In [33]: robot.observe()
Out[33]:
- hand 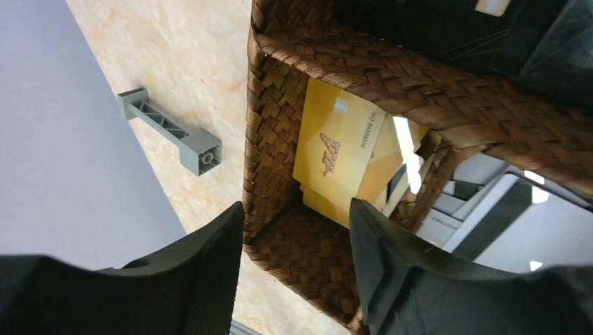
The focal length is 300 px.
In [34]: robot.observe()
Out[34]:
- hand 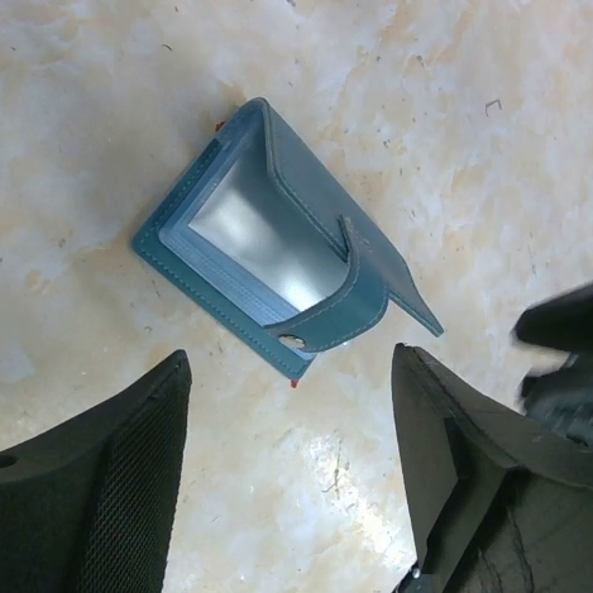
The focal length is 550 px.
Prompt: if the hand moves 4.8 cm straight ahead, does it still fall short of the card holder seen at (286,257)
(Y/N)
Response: Y

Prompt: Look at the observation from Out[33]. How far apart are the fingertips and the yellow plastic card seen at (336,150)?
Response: The distance from the fingertips to the yellow plastic card seen at (336,150) is 6.5 cm.

